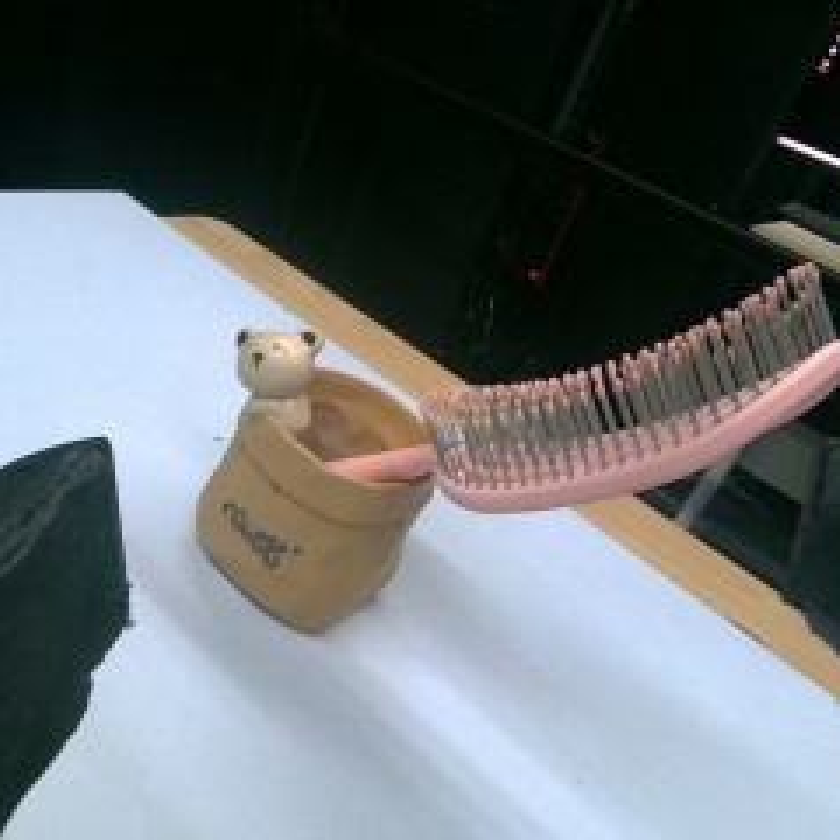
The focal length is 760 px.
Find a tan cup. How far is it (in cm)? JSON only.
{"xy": [309, 516], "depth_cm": 26.7}
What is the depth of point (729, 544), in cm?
177.9
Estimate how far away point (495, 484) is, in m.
0.208
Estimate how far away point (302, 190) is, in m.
1.503
